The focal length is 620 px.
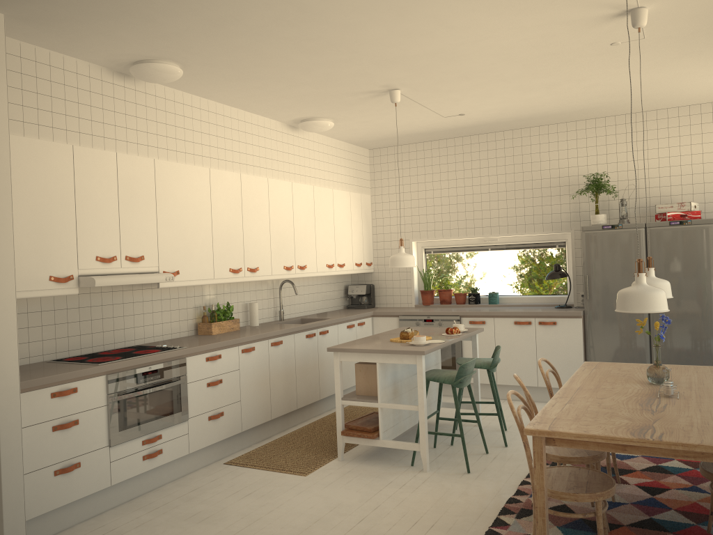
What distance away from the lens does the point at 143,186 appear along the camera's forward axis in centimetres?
446

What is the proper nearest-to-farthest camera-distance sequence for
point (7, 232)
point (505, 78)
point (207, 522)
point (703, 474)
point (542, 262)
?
1. point (703, 474)
2. point (7, 232)
3. point (207, 522)
4. point (505, 78)
5. point (542, 262)

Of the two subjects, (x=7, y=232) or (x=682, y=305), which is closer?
(x=7, y=232)

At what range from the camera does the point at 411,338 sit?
463 cm

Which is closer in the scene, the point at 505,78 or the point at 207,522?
the point at 207,522

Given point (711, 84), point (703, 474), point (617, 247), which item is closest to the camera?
point (703, 474)

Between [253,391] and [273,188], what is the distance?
75.7 inches

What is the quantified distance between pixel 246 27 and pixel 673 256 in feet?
14.1

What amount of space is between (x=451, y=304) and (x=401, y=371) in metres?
2.59

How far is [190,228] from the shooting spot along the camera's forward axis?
16.0 feet

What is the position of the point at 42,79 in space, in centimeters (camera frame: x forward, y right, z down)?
(379, -193, -113)

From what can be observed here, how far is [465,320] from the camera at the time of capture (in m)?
6.58

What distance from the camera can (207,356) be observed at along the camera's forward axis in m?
4.66

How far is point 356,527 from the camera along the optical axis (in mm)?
3496

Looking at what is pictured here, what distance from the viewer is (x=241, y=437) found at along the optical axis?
5.06 m

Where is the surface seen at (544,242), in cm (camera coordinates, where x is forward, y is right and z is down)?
(687, 210, -23)

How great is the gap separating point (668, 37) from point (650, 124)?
7.54 feet

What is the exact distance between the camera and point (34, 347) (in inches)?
159

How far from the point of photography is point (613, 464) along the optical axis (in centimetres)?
394

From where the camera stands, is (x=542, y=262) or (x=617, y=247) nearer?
(x=617, y=247)

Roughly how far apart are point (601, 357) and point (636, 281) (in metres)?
3.44

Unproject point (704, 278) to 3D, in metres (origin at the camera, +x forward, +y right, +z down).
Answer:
(5.55, 3.13, 0.14)

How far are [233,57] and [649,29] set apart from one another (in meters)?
2.69
